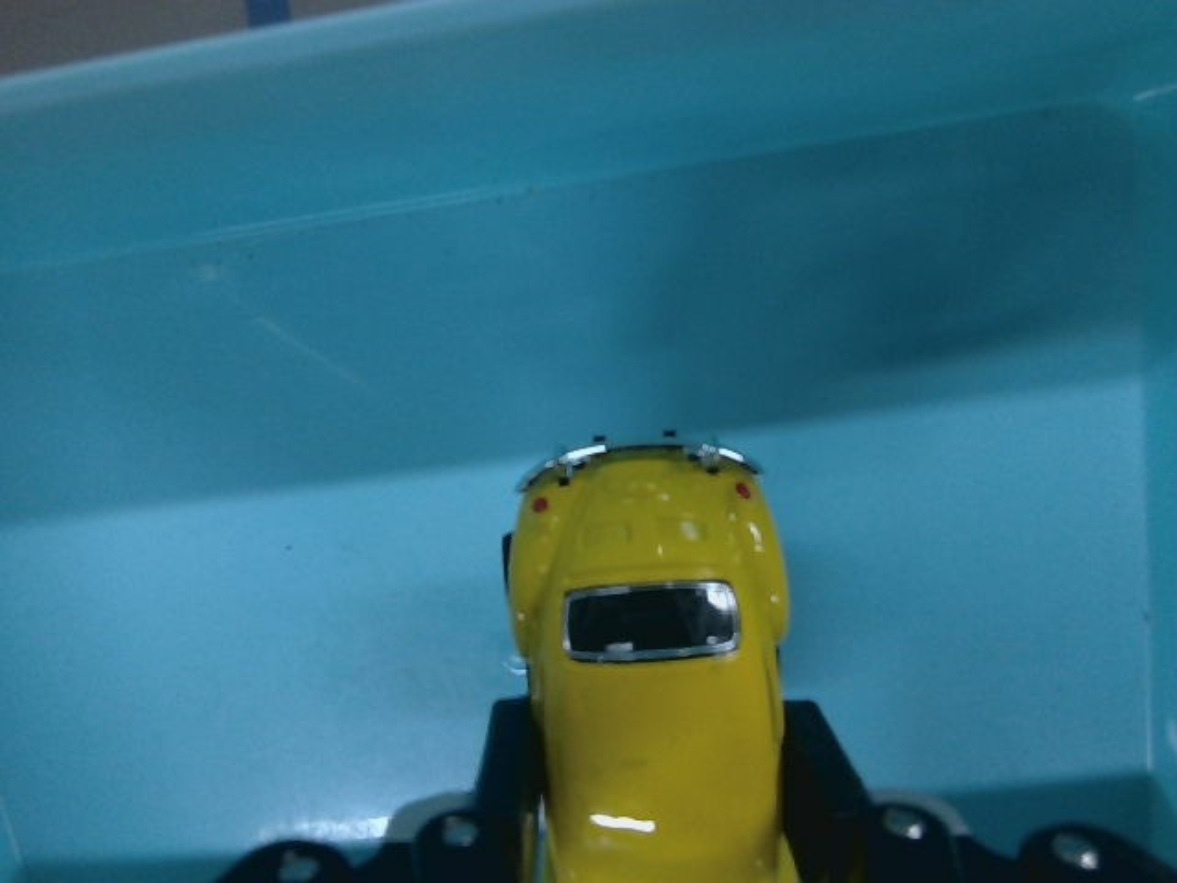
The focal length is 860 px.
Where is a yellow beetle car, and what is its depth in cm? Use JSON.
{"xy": [648, 587], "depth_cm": 13.4}
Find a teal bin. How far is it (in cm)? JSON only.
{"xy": [337, 265], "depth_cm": 19.7}
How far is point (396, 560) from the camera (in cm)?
20.9
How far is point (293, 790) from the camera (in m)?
0.224
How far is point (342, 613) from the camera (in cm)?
21.3
